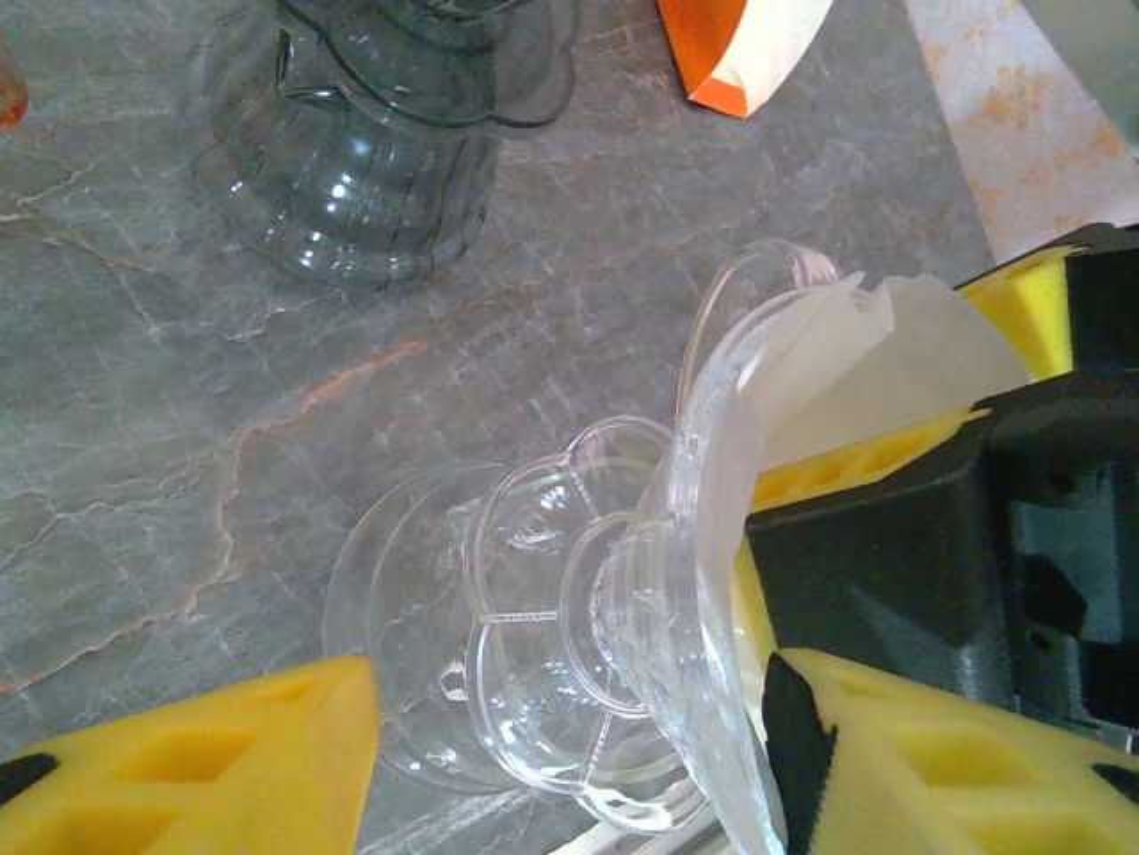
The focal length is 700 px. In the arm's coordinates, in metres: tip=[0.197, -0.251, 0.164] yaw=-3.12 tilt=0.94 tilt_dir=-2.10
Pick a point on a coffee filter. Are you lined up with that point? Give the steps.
Coffee filter: pixel (856, 348)
Going straight down, the gripper lands at: (286, 672)
Gap right in the image ≈ 0.037 m
Gap up in the image ≈ 0.048 m
Image right, in the arm's axes = (cos(yaw), sin(yaw)) = (cos(-3.12), sin(-3.12)) = (-1.000, -0.022)
Image up, in the arm's axes = (-sin(yaw), cos(yaw)) = (0.022, -1.000)
Move = gap right * image right + gap up * image up = 0.037 * (-1.000, -0.022) + 0.048 * (0.022, -1.000) = (-0.036, -0.049) m
New position = tip + move = (0.197, -0.251) + (-0.036, -0.049) = (0.161, -0.300) m
Length of the move = sqrt((-0.036)^2 + (-0.049)^2) = 0.061 m
Lined up (within 0.02 m)? 0.061 >= 0.02, so no
